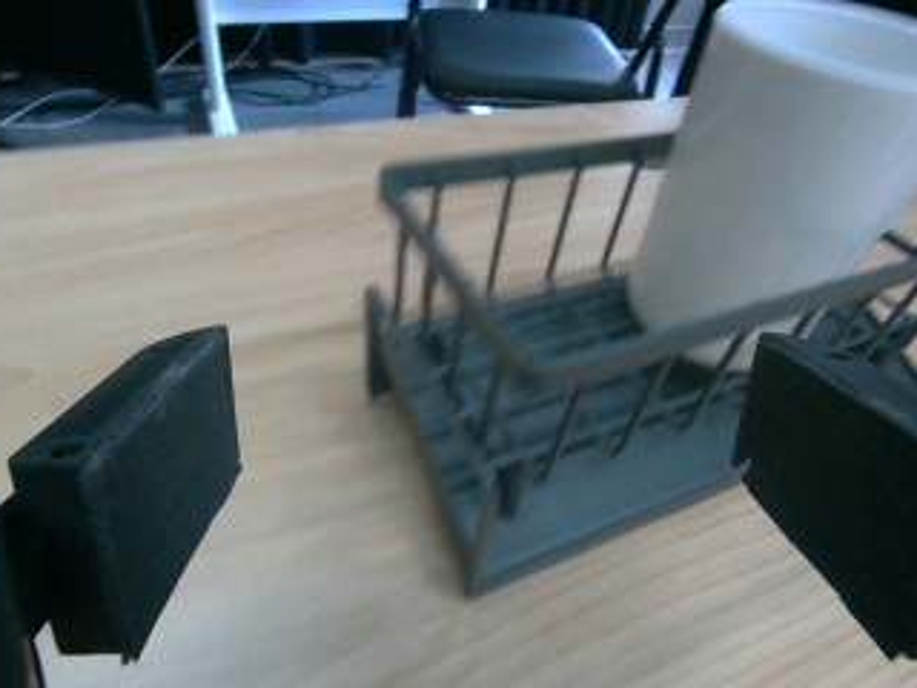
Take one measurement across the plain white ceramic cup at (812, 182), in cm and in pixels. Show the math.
True size ~ 6.3 cm
Edges: (678, 138), (898, 211)
Size in pixels = sqrt((898 - 678)**2 + (211 - 138)**2) = 232 px
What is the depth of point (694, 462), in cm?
22.6
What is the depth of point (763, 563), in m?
0.218
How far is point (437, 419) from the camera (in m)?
0.211
